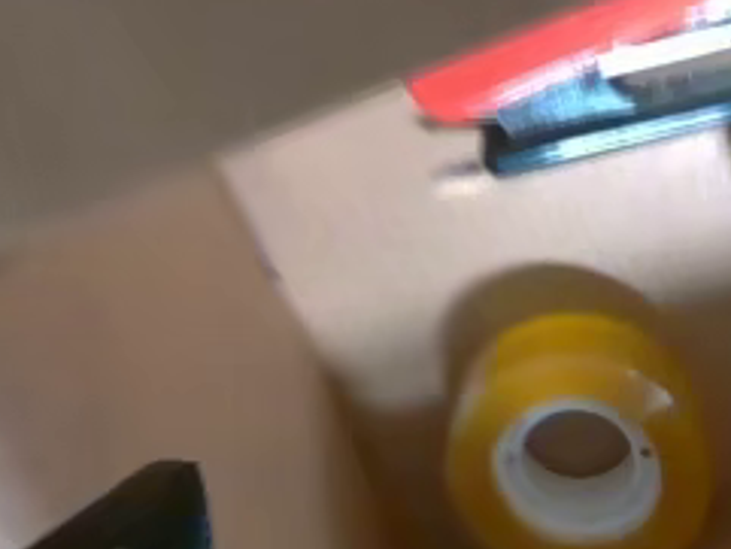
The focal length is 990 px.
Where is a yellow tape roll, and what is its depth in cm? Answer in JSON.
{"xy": [596, 529], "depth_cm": 21.5}
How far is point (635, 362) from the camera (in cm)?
20.5
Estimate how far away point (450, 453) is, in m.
0.213
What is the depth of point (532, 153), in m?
0.191
